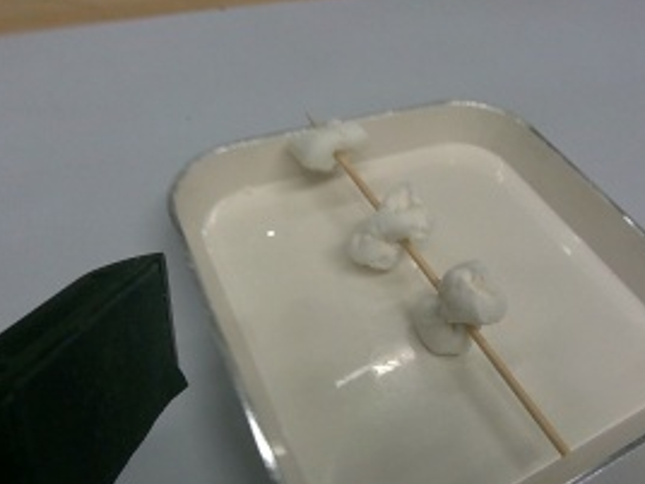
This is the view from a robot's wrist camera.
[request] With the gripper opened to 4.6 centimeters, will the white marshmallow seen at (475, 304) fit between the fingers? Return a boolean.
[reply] True
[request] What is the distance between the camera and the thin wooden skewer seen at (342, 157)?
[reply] 19.4 centimeters.
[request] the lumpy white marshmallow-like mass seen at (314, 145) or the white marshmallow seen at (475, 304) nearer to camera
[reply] The white marshmallow.
